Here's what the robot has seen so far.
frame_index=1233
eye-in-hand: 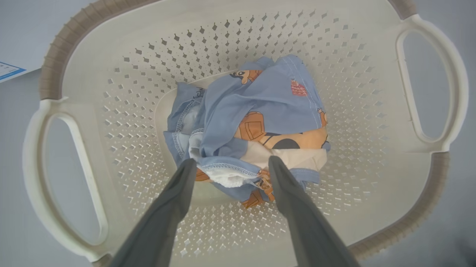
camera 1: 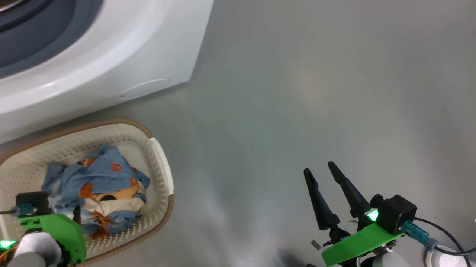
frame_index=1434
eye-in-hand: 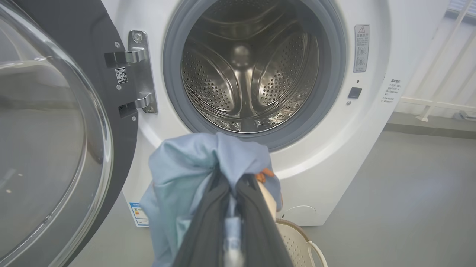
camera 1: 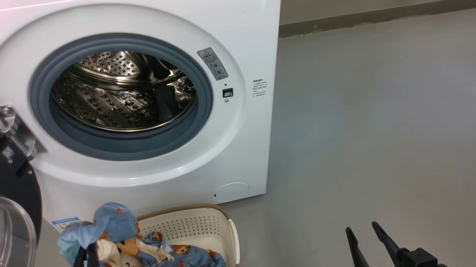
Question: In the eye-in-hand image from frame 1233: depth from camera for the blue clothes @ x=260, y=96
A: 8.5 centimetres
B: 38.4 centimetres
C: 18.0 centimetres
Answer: C: 18.0 centimetres

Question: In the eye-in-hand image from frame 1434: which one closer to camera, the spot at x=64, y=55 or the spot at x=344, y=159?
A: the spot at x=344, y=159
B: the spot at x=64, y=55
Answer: B: the spot at x=64, y=55

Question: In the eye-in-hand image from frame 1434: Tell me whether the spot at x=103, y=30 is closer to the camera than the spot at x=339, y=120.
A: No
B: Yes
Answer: B: Yes

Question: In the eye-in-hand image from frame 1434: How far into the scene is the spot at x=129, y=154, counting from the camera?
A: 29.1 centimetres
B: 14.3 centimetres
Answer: A: 29.1 centimetres

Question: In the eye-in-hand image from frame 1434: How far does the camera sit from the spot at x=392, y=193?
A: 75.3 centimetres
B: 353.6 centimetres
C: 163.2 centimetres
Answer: A: 75.3 centimetres

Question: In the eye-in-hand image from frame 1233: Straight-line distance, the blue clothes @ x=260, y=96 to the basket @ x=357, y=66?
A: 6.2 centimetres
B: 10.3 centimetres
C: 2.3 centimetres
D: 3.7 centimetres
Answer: B: 10.3 centimetres

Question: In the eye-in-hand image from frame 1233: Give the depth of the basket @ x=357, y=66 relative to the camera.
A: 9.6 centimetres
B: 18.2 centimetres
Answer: B: 18.2 centimetres

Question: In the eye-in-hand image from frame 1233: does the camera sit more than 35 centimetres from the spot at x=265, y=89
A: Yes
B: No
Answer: B: No

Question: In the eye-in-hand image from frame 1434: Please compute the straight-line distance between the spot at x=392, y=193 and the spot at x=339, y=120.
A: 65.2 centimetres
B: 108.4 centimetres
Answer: A: 65.2 centimetres

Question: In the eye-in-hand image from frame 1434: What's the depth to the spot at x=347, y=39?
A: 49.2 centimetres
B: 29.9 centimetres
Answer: B: 29.9 centimetres

